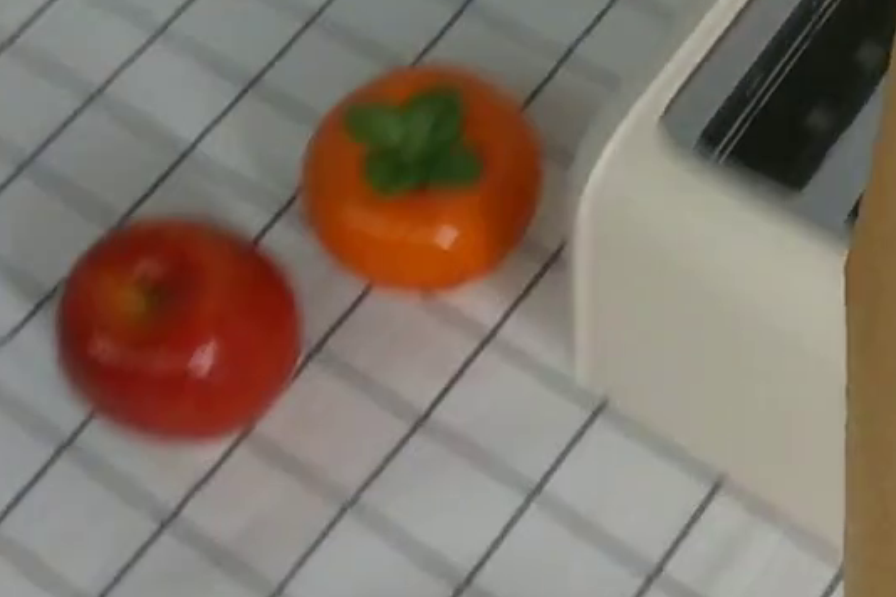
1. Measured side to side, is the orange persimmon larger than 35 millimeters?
Yes.
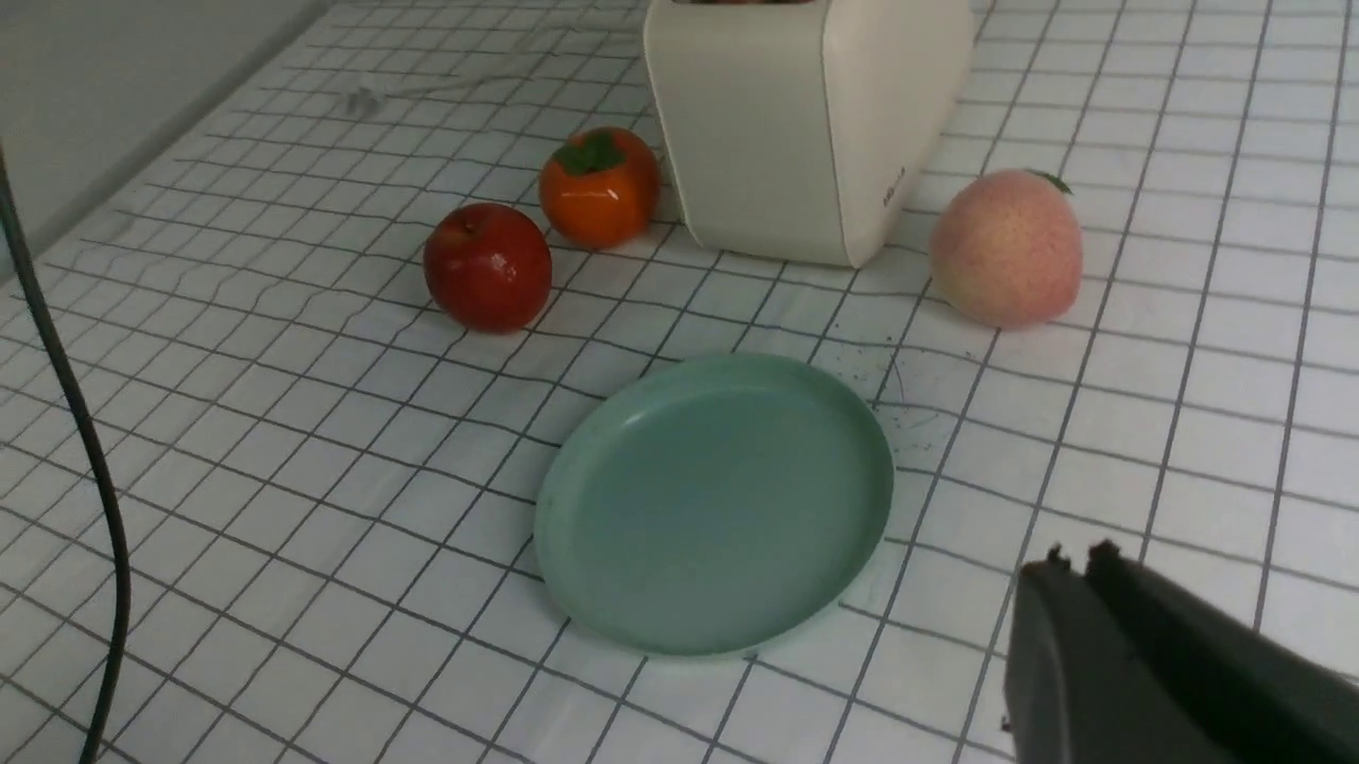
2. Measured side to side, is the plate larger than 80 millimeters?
Yes.
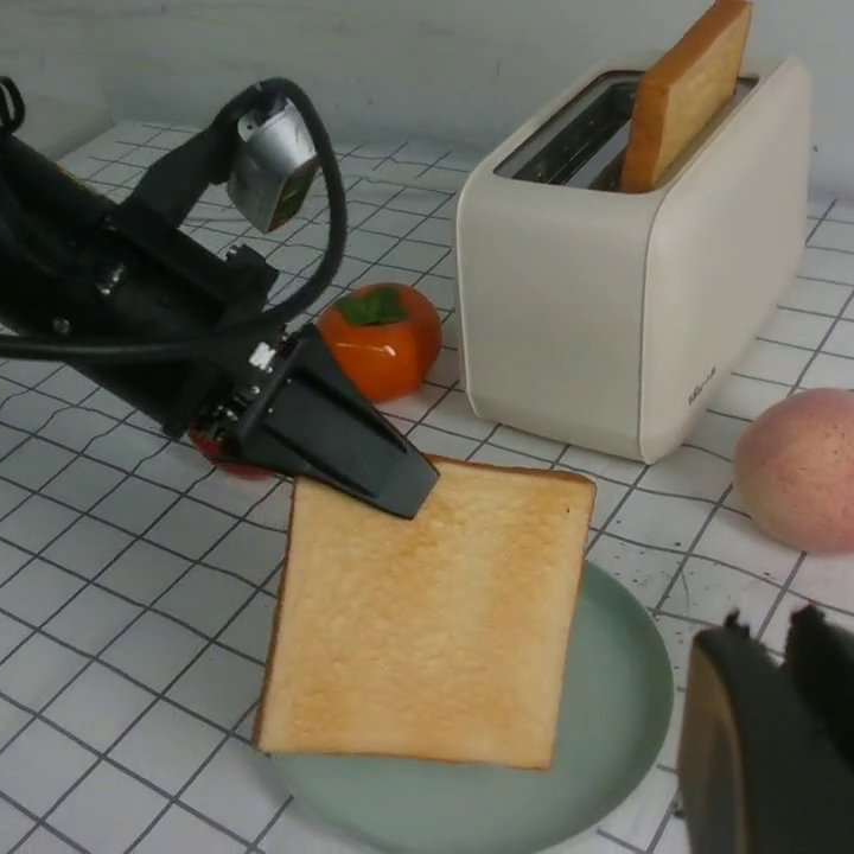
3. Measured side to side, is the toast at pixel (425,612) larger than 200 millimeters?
No.
